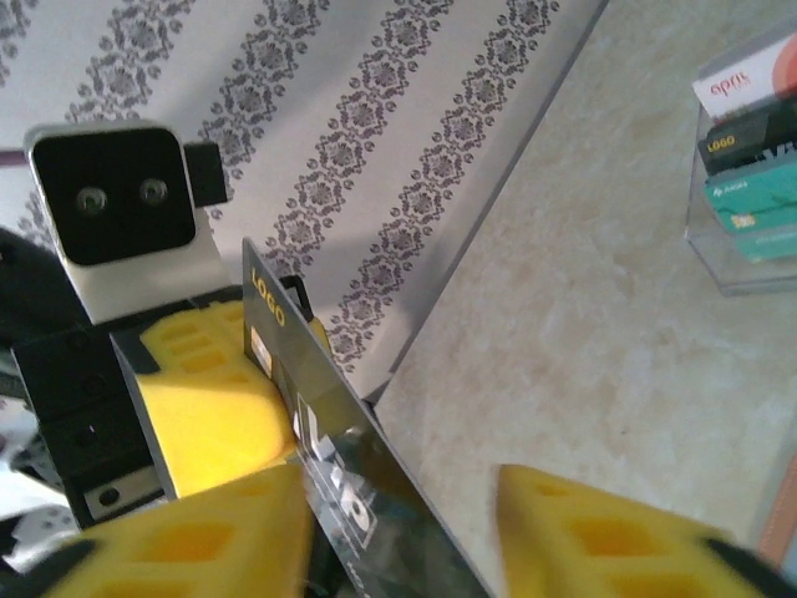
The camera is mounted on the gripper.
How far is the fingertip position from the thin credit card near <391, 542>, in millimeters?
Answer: 12 mm
